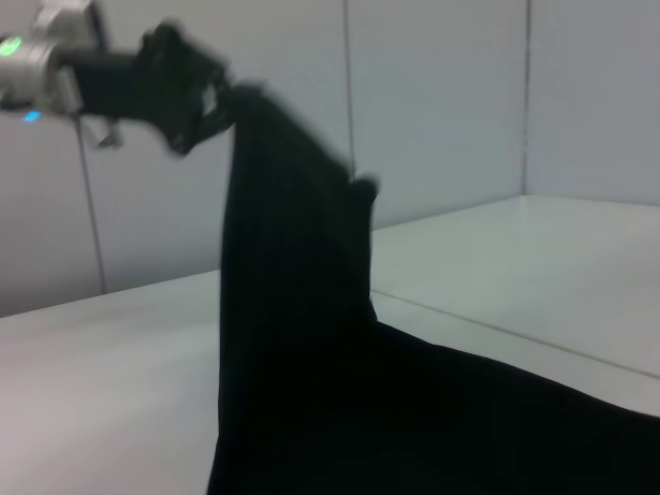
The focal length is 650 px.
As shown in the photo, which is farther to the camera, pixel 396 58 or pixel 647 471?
pixel 396 58

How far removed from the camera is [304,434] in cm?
41.9

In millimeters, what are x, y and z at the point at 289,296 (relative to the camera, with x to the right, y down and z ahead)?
(-33, 40, 522)

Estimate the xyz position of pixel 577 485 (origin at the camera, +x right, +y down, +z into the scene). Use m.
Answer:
(0.131, 0.126, 0.345)

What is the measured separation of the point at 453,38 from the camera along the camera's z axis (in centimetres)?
106.7

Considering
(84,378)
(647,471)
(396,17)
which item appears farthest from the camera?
(396,17)

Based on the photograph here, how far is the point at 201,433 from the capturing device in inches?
17.46

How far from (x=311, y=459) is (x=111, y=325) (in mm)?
364

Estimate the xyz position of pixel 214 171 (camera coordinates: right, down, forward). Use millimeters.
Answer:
(-159, -104, 895)

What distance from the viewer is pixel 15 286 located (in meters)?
0.79

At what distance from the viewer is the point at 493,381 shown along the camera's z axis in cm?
47.2

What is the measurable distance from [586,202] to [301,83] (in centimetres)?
55.2

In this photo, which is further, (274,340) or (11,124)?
(11,124)

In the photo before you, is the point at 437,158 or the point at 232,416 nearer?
the point at 232,416

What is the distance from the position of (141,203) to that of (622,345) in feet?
1.96

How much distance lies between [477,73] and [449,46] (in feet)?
0.25

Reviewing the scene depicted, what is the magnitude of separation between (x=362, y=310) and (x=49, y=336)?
31.9 centimetres

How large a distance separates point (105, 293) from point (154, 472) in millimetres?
484

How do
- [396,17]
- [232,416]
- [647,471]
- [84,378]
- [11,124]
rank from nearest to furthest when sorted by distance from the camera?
[647,471] → [232,416] → [84,378] → [11,124] → [396,17]

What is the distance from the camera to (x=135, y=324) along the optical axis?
0.68 meters

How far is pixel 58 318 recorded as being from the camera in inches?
28.23

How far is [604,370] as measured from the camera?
19.19 inches

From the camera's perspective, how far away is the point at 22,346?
2.100 feet
